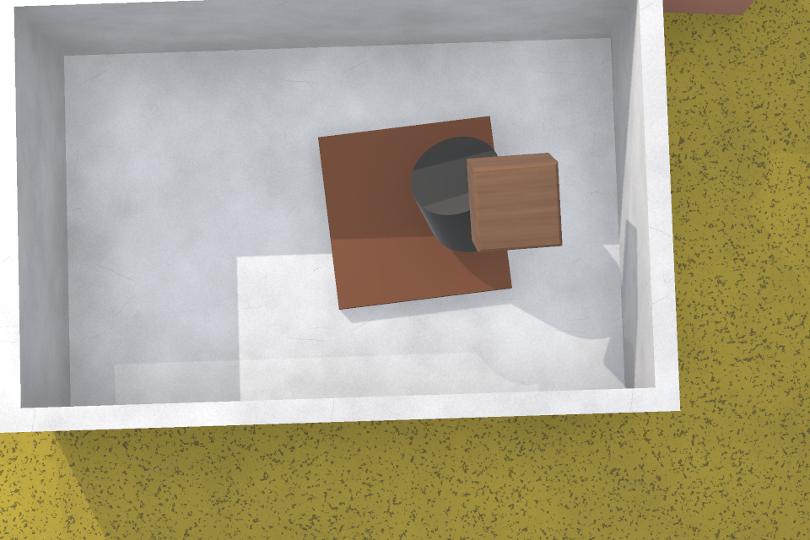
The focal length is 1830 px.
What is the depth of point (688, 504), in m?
0.920
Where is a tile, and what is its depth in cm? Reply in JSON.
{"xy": [392, 222], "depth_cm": 92.1}
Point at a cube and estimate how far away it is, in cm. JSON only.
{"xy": [515, 202], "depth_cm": 82.9}
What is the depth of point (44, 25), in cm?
86.2
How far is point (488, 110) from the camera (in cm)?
93.2
